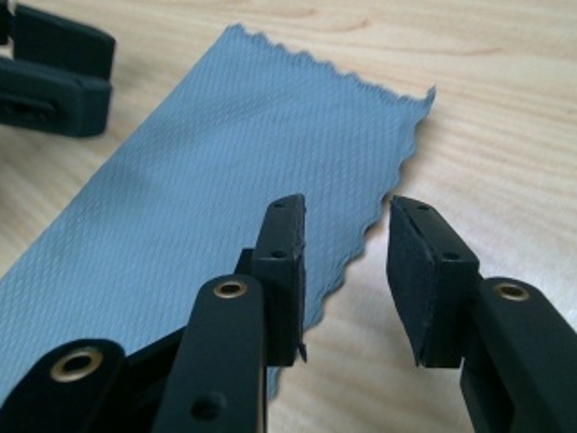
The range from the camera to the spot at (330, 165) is 15.8 cm.
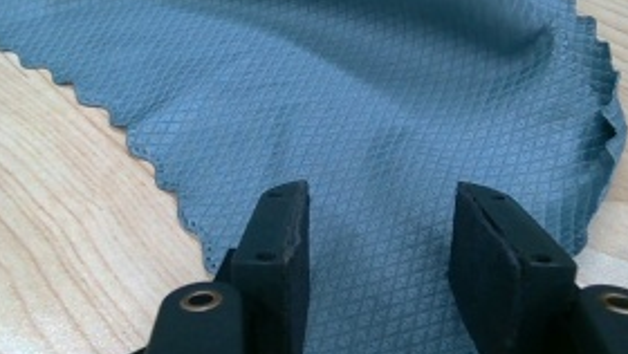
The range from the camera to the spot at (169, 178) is 12.6 cm.
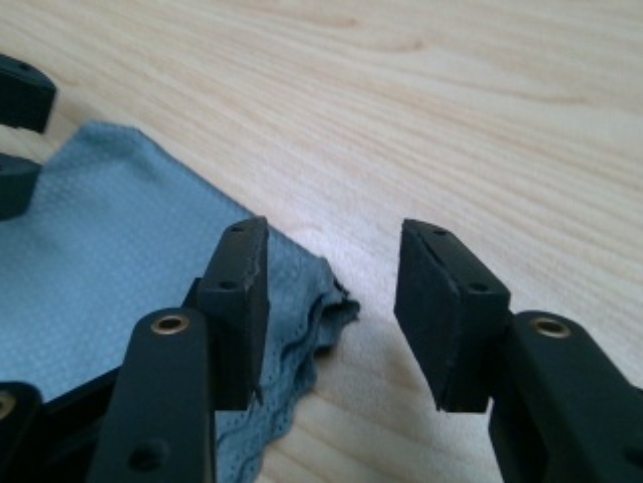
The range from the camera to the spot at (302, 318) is 11.3 cm.
